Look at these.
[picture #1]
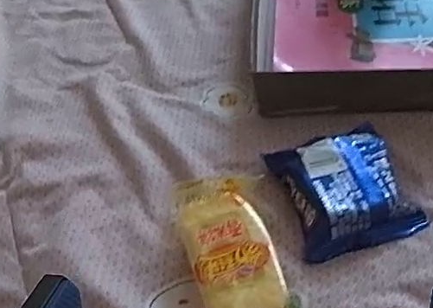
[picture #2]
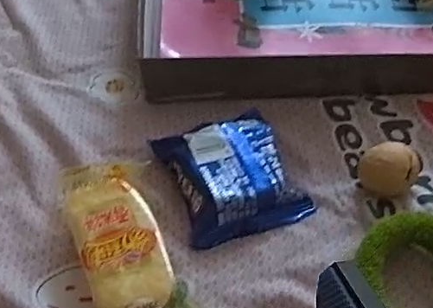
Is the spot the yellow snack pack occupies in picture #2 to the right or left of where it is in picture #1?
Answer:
Left.
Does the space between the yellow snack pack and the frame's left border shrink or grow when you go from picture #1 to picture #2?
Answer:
Shrink.
